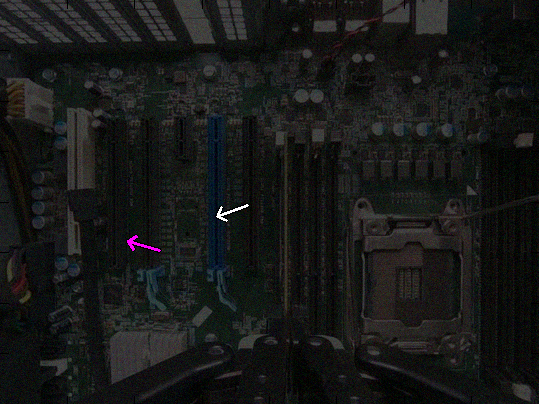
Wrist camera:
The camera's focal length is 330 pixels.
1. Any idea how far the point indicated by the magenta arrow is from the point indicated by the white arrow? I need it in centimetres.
5.9
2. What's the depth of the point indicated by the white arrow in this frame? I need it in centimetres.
19.7
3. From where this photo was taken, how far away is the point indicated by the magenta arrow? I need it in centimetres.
20.5
